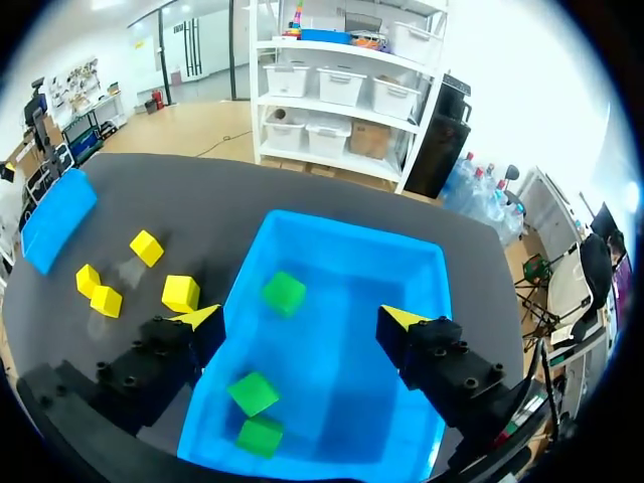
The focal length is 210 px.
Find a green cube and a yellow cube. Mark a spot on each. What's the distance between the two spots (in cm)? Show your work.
Green cube: at (285, 292), depth: about 18.6 cm
Yellow cube: at (146, 247), depth: about 20.2 cm
Offset in the image plane: about 17.8 cm
Depth offset = 20.2 - 18.6 = 1.6 cm
Total distance = sqrt(offset in the image plane^2 + depth offset^2) = sqrt(17.8^2 + 1.6^2) = 17.9 cm
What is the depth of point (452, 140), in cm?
108.8
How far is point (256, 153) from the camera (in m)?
1.484
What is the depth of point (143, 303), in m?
0.186
